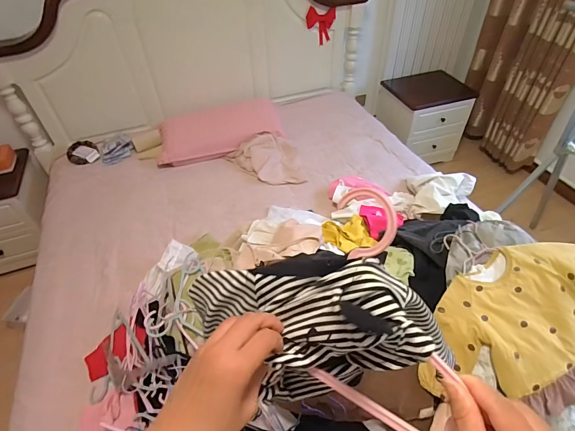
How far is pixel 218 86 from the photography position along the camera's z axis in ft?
6.35

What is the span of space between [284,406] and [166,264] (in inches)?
25.09

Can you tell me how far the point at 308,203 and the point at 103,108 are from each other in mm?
1207

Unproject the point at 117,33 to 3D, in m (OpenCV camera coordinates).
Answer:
(-0.789, -0.844, 1.589)

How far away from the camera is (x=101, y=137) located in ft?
5.96

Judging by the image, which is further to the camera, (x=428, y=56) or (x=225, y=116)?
(x=428, y=56)

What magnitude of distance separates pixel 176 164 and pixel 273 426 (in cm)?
125.9

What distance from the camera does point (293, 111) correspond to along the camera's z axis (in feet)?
6.77

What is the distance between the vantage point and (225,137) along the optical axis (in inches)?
69.01

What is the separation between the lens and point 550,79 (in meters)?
1.85

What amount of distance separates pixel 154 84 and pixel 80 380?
4.627ft

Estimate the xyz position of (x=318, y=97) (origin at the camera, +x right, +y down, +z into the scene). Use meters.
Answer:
(0.193, -0.727, 2.117)

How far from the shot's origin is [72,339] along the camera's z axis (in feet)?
3.47

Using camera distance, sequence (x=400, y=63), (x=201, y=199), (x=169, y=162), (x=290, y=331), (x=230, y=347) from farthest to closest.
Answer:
1. (x=400, y=63)
2. (x=169, y=162)
3. (x=201, y=199)
4. (x=290, y=331)
5. (x=230, y=347)

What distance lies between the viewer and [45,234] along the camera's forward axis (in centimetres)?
140.6

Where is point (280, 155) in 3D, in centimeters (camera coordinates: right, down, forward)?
(-3.7, -29.8, 170.3)

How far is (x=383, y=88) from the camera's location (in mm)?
2311

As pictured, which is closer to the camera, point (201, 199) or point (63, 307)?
point (63, 307)

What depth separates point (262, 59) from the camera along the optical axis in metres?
1.91

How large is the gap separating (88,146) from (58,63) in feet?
1.28

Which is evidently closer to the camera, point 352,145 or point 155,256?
point 155,256

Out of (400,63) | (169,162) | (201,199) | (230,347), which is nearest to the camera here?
(230,347)

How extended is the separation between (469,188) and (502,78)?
1.14 metres
